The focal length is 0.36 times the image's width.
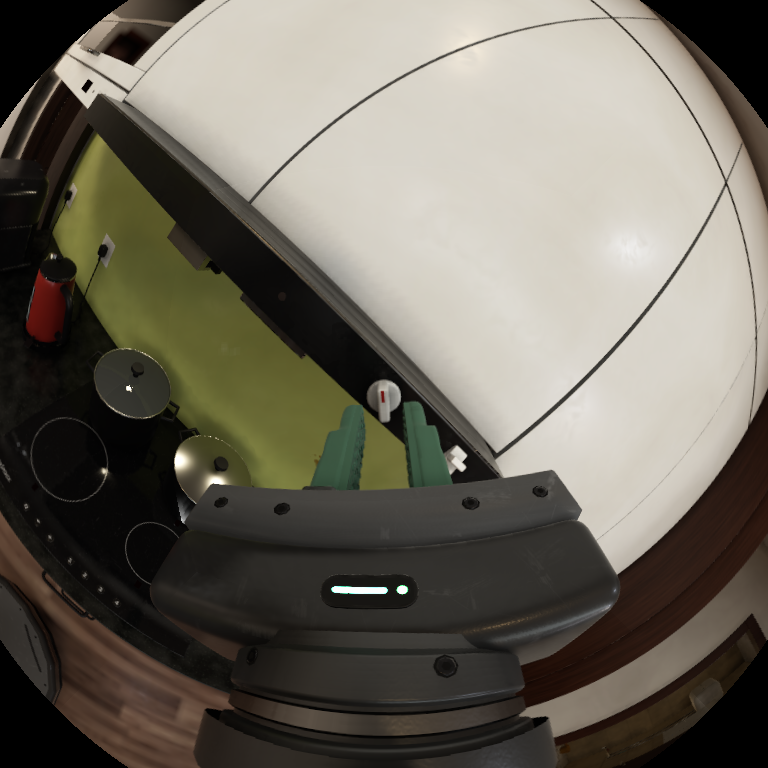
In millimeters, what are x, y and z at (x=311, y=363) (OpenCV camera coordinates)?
(-162, -46, 607)

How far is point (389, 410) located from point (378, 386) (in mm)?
18

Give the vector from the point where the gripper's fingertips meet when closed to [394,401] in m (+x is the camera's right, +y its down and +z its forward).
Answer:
(0.007, -0.008, 0.032)

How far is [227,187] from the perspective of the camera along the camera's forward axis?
194mm

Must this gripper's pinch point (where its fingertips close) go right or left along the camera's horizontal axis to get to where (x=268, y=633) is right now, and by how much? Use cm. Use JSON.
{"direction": "left", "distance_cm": 2.1}

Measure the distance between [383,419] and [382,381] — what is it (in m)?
0.026

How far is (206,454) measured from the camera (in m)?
0.527

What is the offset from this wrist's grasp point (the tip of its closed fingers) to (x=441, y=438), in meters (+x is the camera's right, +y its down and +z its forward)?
(0.045, 0.023, 0.051)

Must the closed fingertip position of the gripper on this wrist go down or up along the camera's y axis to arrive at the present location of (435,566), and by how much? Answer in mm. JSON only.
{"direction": "down", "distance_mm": 17}

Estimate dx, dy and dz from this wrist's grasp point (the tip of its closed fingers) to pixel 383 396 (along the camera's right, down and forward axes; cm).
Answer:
(0.0, -1.2, 1.5)

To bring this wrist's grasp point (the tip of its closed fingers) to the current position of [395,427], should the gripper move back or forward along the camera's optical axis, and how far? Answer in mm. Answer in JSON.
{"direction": "forward", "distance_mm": 48}

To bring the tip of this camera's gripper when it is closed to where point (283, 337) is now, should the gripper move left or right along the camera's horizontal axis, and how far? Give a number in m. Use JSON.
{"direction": "left", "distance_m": 0.085}

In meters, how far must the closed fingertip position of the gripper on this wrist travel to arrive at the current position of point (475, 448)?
0.104

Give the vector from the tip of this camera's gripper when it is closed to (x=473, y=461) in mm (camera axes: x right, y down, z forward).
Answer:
(76, 46, 60)

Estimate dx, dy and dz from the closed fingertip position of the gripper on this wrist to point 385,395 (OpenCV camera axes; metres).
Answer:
(0.001, -0.013, 0.016)

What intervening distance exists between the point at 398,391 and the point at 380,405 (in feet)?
0.063

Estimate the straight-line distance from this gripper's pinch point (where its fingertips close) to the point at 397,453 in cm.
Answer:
55.3

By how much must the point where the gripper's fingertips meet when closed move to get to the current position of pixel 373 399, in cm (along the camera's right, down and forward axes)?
(-0.7, -0.9, 3.2)

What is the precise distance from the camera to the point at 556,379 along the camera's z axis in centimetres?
25.0

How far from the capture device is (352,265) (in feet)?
0.706
